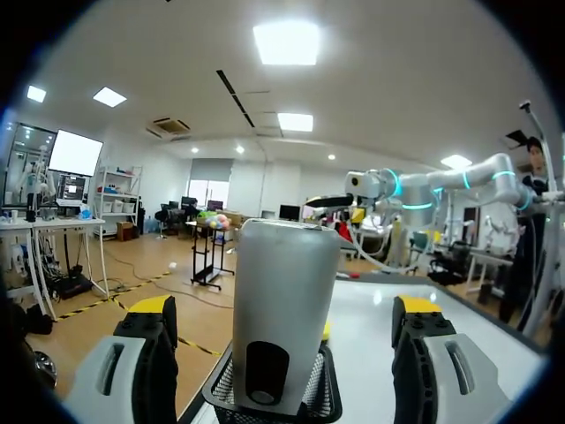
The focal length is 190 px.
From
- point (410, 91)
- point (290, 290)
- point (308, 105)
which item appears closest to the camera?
point (290, 290)

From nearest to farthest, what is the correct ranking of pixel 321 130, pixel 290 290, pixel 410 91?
1. pixel 290 290
2. pixel 410 91
3. pixel 321 130

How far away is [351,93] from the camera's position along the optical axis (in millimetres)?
1969

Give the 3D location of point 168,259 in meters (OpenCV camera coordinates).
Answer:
(-1.978, 0.681, 2.615)

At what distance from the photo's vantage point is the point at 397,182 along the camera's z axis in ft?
1.698

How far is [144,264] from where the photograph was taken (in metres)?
2.120

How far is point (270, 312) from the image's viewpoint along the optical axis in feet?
0.223

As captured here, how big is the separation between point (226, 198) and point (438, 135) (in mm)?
5157

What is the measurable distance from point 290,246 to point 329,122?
3413 millimetres

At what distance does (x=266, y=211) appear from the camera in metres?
4.811

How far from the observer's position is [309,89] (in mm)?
2061

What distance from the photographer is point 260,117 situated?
3.019 m

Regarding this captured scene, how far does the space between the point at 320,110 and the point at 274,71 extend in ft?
3.613

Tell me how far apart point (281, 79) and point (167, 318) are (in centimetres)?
256.9

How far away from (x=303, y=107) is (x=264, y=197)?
2704 millimetres

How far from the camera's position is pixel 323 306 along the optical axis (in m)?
0.078

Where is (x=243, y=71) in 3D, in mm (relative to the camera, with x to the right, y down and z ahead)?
(-531, -1790, 1706)

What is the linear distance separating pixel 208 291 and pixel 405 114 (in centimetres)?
360.3

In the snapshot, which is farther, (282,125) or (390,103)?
(282,125)

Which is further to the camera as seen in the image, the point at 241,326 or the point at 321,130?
the point at 321,130

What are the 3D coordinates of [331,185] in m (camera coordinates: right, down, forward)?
(1.155, -0.842, 4.710)

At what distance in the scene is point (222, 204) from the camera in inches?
191.43
